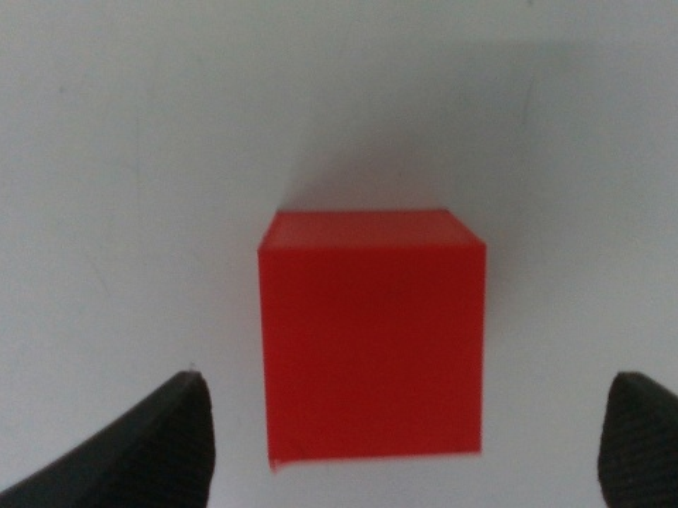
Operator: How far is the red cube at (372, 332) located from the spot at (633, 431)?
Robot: about 5.3 centimetres
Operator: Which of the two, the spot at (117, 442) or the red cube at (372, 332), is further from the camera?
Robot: the red cube at (372, 332)
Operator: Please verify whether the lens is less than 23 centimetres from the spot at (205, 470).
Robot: yes
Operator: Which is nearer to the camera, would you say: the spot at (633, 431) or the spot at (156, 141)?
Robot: the spot at (633, 431)
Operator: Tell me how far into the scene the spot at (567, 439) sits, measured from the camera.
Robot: about 19.6 centimetres
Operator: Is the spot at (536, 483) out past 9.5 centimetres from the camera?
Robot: yes
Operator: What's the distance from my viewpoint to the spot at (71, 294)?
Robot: about 18.1 centimetres
